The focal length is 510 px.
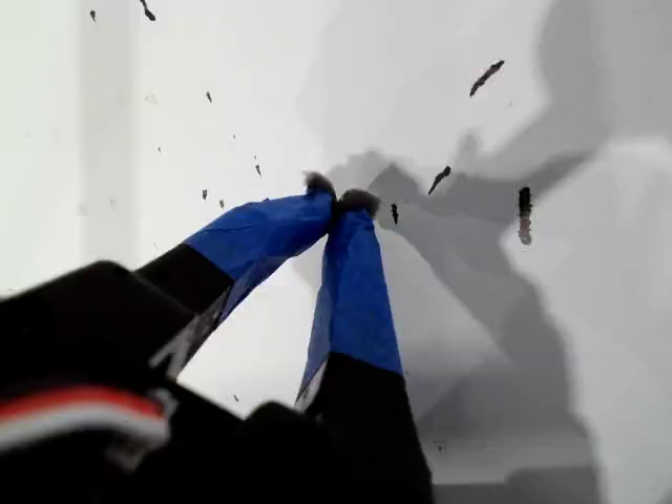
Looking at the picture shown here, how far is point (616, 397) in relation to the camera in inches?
6.17

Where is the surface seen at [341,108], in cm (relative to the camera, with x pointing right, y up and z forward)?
(0.3, 4.9, 17.4)

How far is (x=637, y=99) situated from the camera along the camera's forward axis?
133 mm

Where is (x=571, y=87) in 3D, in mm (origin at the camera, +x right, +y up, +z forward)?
(64, 44, 140)

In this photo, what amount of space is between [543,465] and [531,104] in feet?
0.387

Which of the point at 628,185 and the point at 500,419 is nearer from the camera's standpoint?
the point at 628,185

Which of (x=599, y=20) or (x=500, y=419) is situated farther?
(x=500, y=419)

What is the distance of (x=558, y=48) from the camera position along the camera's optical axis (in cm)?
13.9

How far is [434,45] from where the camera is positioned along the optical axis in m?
0.155

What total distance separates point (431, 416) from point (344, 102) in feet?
0.386

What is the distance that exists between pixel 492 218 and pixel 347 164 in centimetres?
5.2

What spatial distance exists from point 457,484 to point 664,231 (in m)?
0.116

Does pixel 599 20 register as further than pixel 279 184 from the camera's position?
No

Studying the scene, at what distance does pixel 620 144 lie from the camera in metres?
0.138

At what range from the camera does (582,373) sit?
0.524ft

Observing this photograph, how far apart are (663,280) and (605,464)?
64mm

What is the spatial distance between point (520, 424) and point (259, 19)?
0.165 m

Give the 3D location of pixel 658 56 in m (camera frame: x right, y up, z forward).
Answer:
(0.081, 0.049, 0.128)

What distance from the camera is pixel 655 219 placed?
139mm

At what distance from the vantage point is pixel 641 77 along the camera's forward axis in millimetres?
131

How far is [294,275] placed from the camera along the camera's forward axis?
20.4cm
